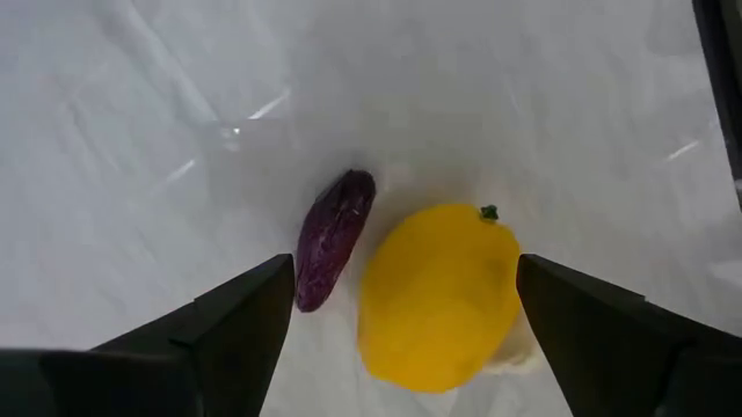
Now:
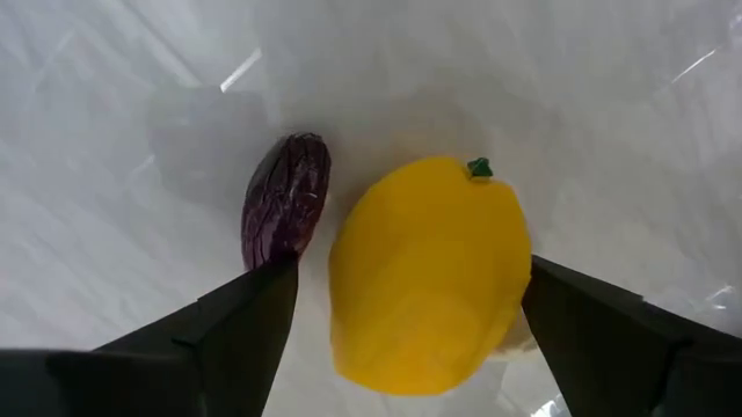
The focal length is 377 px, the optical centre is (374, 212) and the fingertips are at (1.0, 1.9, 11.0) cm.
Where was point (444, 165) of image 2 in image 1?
[463, 208]
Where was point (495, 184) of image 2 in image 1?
[499, 226]
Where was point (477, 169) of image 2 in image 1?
[487, 213]
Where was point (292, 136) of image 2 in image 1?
[351, 169]
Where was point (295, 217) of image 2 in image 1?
[340, 230]
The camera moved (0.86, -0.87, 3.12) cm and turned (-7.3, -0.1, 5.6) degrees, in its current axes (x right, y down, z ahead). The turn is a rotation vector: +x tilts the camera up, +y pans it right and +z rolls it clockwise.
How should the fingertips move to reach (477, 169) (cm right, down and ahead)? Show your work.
In image 1: (487, 213)
Lens distortion: small
Corrected for the turn = (487, 213) rotated by (7.3, 0.1, -5.6) degrees = (486, 154)
Shift in y = 154 - 169 = -15 px
Pixels from centre = 154 - 212 = -58 px
Depth = (focal length * move down - pixels from centre * move ahead) / shift = (377 * (-0.87) - (-58) * 3.12) / (-15) = (-327.99 - (-180.96)) / (-15) = -147.03 / (-15) = 9.8 cm
Right of the camera = (x - centre x) * depth / focal length = (477 - 374) * 9.8 / 377 = 2.7 cm
Down from the camera = (y - centre y) * depth / focal length = (169 - 212) * 9.8 / 377 = -1.1 cm
Offset = (right, down, depth) - fingertips = (2.7, -1.1, 9.8) - (1.0, 1.9, 11.0) = (1.7, -3.0, -1.2) cm
Between the fingers? no
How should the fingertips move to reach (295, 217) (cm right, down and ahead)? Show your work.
In image 1: (340, 230)
Lens distortion: small
Corrected for the turn = (340, 230) rotated by (7.3, 0.1, -5.6) degrees = (340, 185)
Shift in x = 340 - 295 = 45 px
Pixels from centre = 340 - 374 = -34 px
Depth = (focal length * move right - pixels from centre * move ahead) / shift = (377 * 0.86 - (-34) * 3.12) / 45 = (324.22 - (-106.08)) / 45 = 430.3 / 45 = 9.6 cm
Right of the camera = (x - centre x) * depth / focal length = (295 - 374) * 9.6 / 377 = -2.0 cm
Down from the camera = (y - centre y) * depth / focal length = (217 - 212) * 9.6 / 377 = 0.1 cm
Offset = (right, down, depth) - fingertips = (-2.0, 0.1, 9.6) - (1.0, 1.9, 11.0) = (-3.0, -1.8, -1.4) cm
Between the fingers? no
